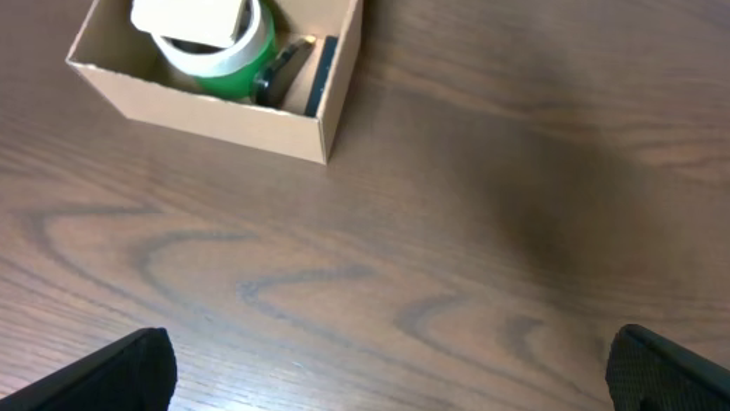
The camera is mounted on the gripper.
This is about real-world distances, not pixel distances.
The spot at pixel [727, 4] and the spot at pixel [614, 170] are 26.7 cm apart.
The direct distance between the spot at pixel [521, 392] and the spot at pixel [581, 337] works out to 7.3 cm.
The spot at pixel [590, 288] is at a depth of 40.6 cm.
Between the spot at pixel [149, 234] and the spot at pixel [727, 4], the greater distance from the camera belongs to the spot at pixel [727, 4].
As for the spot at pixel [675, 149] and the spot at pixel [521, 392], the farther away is the spot at pixel [675, 149].
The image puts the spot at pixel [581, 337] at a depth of 39.5 cm.
